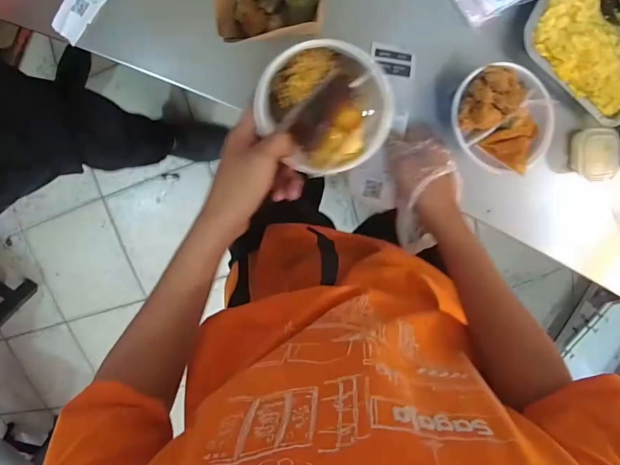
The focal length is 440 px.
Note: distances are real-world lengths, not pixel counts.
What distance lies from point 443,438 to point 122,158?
3.003 feet

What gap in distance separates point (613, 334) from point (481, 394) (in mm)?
1347

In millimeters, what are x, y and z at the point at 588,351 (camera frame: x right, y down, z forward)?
(967, 424, 1252)

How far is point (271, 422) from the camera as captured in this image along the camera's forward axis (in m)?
0.28

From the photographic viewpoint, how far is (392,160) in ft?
1.55

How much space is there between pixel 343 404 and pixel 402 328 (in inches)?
4.60

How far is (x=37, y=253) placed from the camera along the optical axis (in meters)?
1.38

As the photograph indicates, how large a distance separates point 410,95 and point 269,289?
0.918ft

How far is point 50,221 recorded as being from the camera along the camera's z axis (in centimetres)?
134.3

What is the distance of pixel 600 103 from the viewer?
465 millimetres

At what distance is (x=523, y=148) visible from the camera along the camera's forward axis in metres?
0.45

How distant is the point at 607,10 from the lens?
1.338 ft

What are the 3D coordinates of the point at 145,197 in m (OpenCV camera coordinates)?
(-0.534, -0.112, 1.346)

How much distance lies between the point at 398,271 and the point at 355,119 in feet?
0.70

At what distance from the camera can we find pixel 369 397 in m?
0.28

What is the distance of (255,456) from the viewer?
0.801 feet

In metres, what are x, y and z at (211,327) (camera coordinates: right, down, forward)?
(-0.108, 0.104, 0.464)
